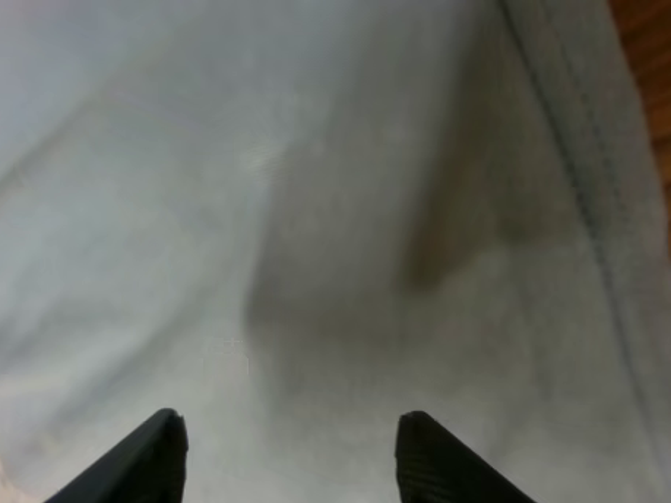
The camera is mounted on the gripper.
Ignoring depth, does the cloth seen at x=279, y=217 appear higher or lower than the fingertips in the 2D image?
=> higher
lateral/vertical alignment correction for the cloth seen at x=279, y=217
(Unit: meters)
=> left: 0.003, up: 0.031
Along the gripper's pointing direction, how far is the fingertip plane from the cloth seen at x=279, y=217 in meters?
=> 0.042
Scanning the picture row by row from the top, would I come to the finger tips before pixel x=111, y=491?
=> yes
